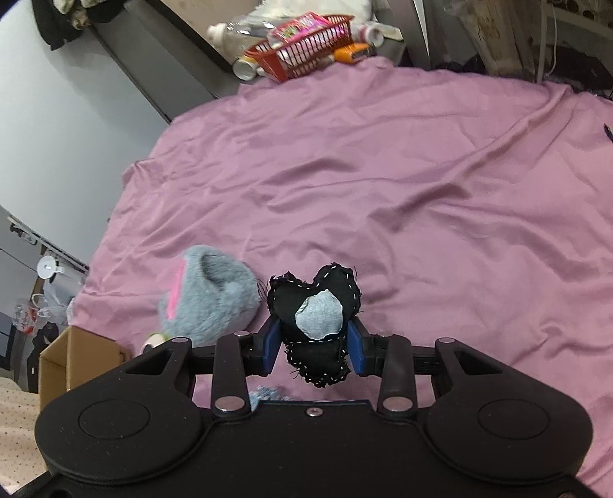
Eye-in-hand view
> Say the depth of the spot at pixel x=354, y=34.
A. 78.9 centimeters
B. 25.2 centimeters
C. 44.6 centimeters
C.
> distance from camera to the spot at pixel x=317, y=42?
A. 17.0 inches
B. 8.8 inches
A.
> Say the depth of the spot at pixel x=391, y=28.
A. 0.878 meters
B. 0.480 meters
B.
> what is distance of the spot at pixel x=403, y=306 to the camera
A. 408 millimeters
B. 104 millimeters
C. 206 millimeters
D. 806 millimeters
C.
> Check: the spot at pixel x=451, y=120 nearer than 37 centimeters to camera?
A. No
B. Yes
B.
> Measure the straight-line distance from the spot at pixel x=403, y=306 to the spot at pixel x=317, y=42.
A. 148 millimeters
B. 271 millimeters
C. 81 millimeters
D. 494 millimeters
D.
